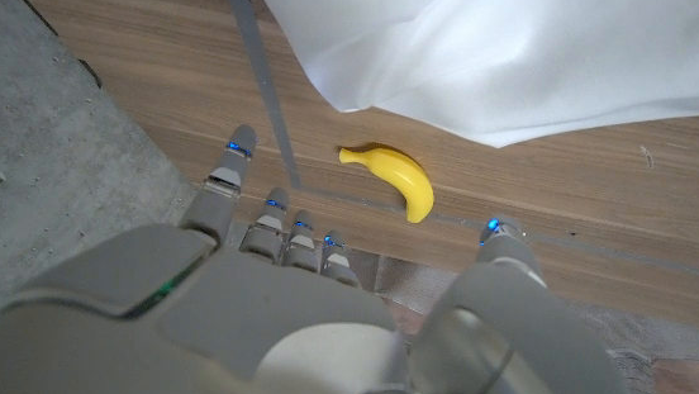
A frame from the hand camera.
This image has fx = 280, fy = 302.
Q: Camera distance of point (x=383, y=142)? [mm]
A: 317 millimetres
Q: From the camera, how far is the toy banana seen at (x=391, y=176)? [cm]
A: 32.3 centimetres
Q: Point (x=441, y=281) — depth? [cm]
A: 65.9 centimetres
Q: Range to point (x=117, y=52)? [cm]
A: 29.6 centimetres
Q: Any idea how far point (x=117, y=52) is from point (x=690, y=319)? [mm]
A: 1078 millimetres
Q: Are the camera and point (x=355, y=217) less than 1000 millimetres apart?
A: yes
